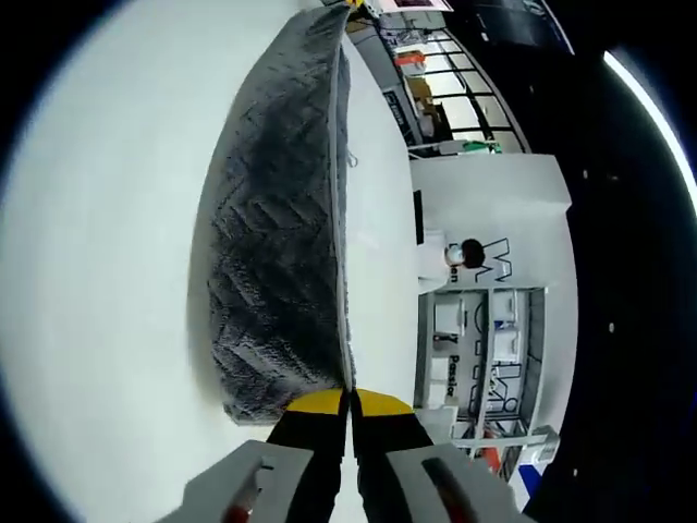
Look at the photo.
measured depth of the spot at pixel (496, 430):
5.8 ft
the spot at pixel (484, 337) depth (from camera):
6.8 ft
the spot at pixel (202, 272) distance from lens:
0.5 ft
the spot at pixel (452, 242) distance from viewpoint:
7.8 ft
depth to the spot at pixel (454, 214):
7.8 ft
the spot at pixel (377, 203) distance to camera:
1.8 ft
